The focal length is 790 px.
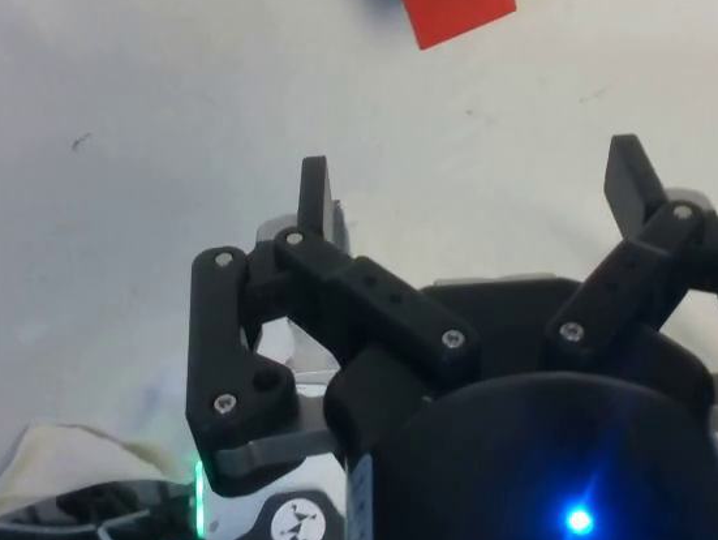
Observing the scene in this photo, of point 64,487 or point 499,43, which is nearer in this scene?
point 499,43

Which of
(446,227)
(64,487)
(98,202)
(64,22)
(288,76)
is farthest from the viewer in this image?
(64,487)

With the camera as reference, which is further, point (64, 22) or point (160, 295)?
point (160, 295)

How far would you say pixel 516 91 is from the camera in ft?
1.524

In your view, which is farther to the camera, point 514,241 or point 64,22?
point 514,241

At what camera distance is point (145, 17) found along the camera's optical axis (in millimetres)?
409

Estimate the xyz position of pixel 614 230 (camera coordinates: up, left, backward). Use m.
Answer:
(0.028, -0.179, -0.556)

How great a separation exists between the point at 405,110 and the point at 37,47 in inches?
7.89

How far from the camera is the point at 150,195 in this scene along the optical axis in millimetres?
490

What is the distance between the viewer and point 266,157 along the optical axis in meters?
0.478

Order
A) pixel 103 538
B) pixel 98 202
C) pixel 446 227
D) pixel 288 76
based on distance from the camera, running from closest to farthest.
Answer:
1. pixel 288 76
2. pixel 98 202
3. pixel 446 227
4. pixel 103 538

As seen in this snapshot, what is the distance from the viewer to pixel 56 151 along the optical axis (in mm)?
460

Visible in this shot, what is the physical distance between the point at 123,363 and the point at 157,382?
34mm

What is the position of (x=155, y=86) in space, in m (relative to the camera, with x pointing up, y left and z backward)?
(0.100, 0.111, -0.437)

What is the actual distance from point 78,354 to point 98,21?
0.888 ft

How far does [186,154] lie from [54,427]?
0.297 metres

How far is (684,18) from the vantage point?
442 mm

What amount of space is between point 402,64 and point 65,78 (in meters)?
0.181

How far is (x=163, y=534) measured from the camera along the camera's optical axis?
2.552ft

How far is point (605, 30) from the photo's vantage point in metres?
0.441

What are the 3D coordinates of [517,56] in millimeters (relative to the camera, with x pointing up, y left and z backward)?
(120, -89, -447)

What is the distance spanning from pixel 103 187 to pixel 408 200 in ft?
0.619

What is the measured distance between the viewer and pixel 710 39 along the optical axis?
0.452 m
